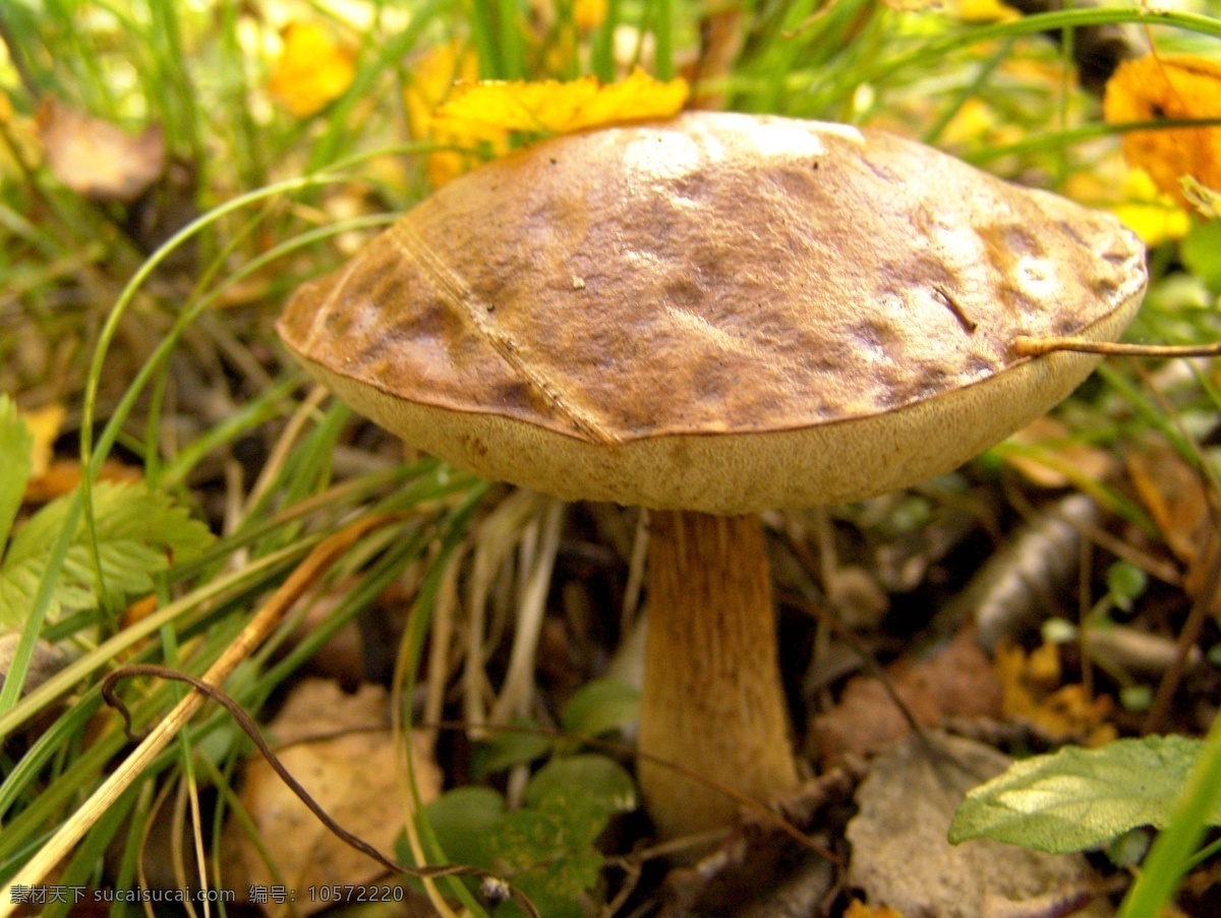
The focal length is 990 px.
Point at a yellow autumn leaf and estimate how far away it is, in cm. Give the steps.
Position in the image: (562, 103)
Edges: (438, 112), (686, 98)
Apparent size = √((686 - 438)² + (112 - 98)²) = 248 px
True size ≈ 3.0 cm
Depth = focal length · true size / apparent size = 990 · 3.0 / 248 = 12.0 cm
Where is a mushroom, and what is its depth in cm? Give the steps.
Position in the image: (718, 362)
Edges: (346, 399), (1134, 307)
Apparent size = √((1134 - 346)² + (399 - 307)²) = 793 px
True size ≈ 8.1 cm
Depth = focal length · true size / apparent size = 990 · 8.1 / 793 = 10.1 cm
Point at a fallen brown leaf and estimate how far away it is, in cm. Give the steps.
Position in the image: (916, 692)
Edges: (806, 744), (991, 666)
Apparent size = √((991 - 806)² + (744 - 666)²) = 201 px
True size ≈ 3.2 cm
Depth = focal length · true size / apparent size = 990 · 3.2 / 201 = 15.8 cm
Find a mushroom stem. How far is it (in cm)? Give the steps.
Position in the image: (709, 674)
Edges: (707, 515), (712, 827)
Apparent size = √((712 - 707)² + (827 - 515)²) = 312 px
True size ≈ 4.4 cm
Depth = focal length · true size / apparent size = 990 · 4.4 / 312 = 14.0 cm
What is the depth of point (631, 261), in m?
0.10
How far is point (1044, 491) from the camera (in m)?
0.20
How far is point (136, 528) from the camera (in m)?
0.12
